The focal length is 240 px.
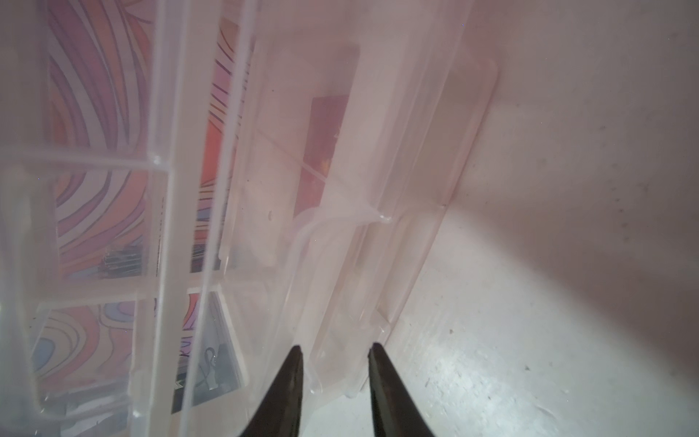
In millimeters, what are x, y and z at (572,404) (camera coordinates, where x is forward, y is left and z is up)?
(102, -99, -72)

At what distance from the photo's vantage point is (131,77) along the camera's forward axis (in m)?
0.412

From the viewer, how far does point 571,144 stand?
0.345ft

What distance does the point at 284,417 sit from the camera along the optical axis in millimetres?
62

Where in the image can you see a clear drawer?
(378, 189)

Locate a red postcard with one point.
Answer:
(325, 132)

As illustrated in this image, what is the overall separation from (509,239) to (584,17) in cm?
9.3

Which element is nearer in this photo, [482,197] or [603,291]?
[603,291]

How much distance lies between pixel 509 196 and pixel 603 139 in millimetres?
38

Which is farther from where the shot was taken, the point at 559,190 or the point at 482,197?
the point at 482,197

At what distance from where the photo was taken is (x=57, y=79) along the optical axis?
370 mm

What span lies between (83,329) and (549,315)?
2.567 ft

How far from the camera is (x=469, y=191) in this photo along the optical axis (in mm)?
137

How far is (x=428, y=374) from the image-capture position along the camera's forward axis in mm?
153

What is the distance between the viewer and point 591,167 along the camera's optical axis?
100mm

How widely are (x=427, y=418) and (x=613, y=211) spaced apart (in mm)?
142

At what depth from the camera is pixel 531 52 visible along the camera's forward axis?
11.8 cm

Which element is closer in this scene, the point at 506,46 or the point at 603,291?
the point at 603,291

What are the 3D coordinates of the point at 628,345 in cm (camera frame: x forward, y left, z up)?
(9.2, -10.9, -4.4)
